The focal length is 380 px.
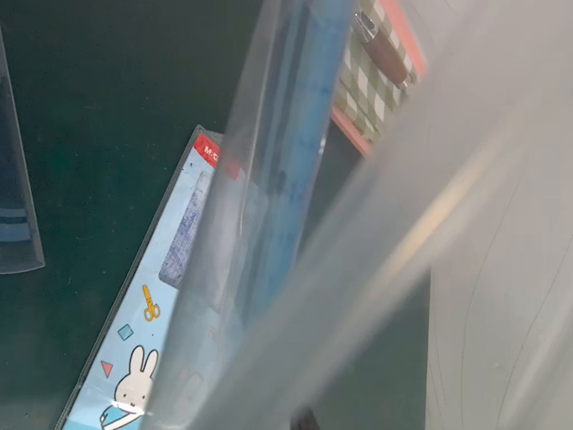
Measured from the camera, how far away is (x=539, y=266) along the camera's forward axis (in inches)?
25.73

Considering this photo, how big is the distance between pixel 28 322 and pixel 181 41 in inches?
6.91

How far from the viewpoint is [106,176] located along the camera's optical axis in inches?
7.86

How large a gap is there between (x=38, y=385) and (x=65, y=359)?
1.5 cm

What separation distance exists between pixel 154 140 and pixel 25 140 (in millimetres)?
70

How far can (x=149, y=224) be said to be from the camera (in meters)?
0.221

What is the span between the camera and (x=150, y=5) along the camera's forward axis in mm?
226

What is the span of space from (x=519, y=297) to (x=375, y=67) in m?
0.446

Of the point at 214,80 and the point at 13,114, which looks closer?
the point at 13,114

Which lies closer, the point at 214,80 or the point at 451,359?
the point at 214,80

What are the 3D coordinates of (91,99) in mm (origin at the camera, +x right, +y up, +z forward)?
(-103, 56, 194)

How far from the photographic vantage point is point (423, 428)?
1.991ft

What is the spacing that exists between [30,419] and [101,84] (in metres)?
0.157

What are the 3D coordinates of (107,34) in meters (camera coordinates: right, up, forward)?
(-0.098, 0.092, 0.202)

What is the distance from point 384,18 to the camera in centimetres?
48.2

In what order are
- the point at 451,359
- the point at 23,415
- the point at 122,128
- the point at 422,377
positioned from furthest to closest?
the point at 451,359, the point at 422,377, the point at 122,128, the point at 23,415

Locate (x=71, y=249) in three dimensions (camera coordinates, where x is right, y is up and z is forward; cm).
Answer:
(-10.8, -1.6, 18.4)

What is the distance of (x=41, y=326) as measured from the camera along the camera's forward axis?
172 mm

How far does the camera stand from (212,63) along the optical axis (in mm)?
264

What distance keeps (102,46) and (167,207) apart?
8.9 centimetres

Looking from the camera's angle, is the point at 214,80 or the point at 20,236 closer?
the point at 20,236

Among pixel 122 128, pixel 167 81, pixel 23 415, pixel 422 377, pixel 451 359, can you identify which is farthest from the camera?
pixel 451 359

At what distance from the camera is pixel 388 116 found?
0.503m
